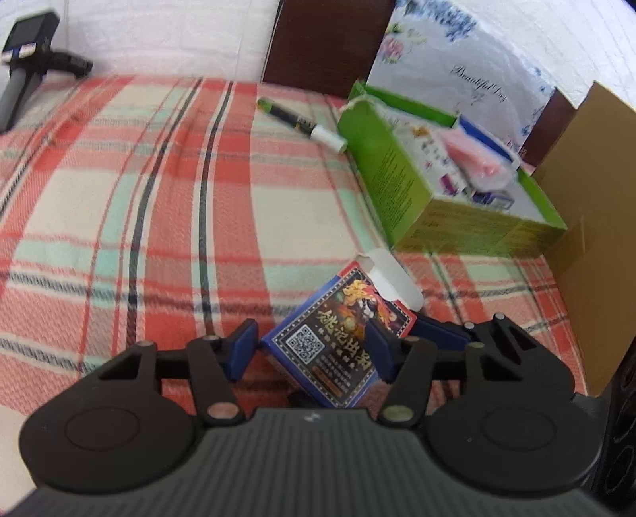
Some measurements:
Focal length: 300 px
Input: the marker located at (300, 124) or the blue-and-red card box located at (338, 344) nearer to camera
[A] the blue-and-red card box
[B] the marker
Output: A
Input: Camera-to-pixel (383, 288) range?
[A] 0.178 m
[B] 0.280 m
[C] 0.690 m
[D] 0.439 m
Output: A
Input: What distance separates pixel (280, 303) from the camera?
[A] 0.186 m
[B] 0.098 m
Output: A
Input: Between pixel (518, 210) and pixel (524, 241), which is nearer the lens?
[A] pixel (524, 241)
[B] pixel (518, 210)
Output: A
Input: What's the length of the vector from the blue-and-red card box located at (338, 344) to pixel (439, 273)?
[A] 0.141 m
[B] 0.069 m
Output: A
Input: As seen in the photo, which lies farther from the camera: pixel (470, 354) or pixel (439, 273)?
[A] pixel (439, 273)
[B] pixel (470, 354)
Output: A
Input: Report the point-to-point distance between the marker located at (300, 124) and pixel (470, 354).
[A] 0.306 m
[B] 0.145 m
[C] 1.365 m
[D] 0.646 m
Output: A
